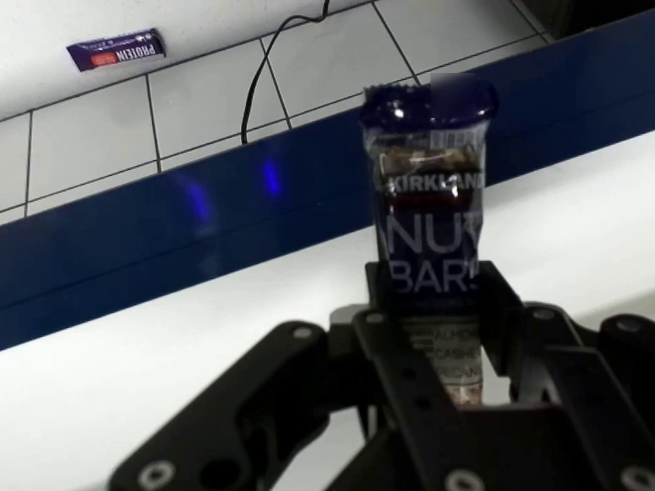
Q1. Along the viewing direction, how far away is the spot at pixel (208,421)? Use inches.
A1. 4 in

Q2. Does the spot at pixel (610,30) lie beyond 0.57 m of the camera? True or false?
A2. false

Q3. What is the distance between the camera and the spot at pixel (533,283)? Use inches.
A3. 13 in

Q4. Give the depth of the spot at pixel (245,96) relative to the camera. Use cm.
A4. 79 cm

